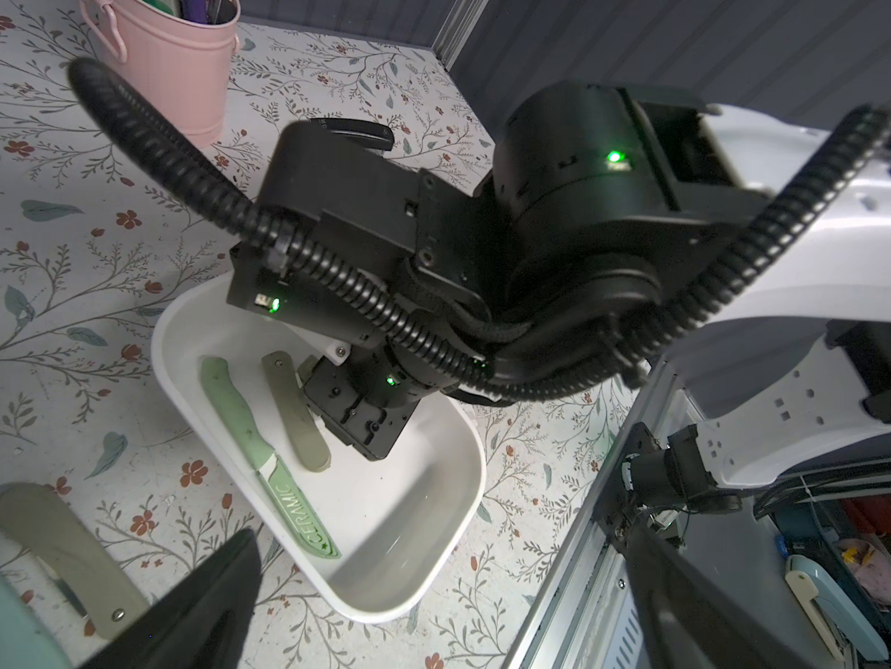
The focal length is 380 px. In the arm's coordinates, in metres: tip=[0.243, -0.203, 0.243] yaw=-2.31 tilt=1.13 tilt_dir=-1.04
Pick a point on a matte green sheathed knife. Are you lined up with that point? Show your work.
Matte green sheathed knife: pixel (256, 441)
Spot straight below the gripper: (264, 574)
Error right in the picture ~ -0.027 m
Error up in the picture ~ 0.081 m
Picture right, in the arm's axes = (cos(yaw), sin(yaw)) = (cos(-2.31), sin(-2.31)) = (-0.674, -0.739)
Picture up, in the arm's axes = (-sin(yaw), cos(yaw)) = (0.739, -0.674)
Move = error right * picture right + error up * picture up = -0.027 * (-0.674, -0.739) + 0.081 * (0.739, -0.674) = (0.078, -0.035) m
Goal = tip + move = (0.243, -0.203) + (0.078, -0.035) = (0.321, -0.238) m
Length of the move = sqrt(0.078**2 + (-0.035)**2) = 0.085 m
Lined up (within 0.02 m)? 0.085 >= 0.02, so no
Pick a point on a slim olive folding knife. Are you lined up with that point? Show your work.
Slim olive folding knife: pixel (296, 416)
Spot straight below the gripper: (264, 574)
Error right in the picture ~ -0.001 m
Error up in the picture ~ 0.106 m
Picture right, in the arm's axes = (cos(yaw), sin(yaw)) = (cos(-2.31), sin(-2.31)) = (-0.674, -0.739)
Picture up, in the arm's axes = (-sin(yaw), cos(yaw)) = (0.739, -0.674)
Move = error right * picture right + error up * picture up = -0.001 * (-0.674, -0.739) + 0.106 * (0.739, -0.674) = (0.079, -0.071) m
Goal = tip + move = (0.243, -0.203) + (0.079, -0.071) = (0.322, -0.274) m
Length of the move = sqrt(0.079**2 + (-0.071)**2) = 0.106 m
Lined up (within 0.02 m)? 0.106 >= 0.02, so no
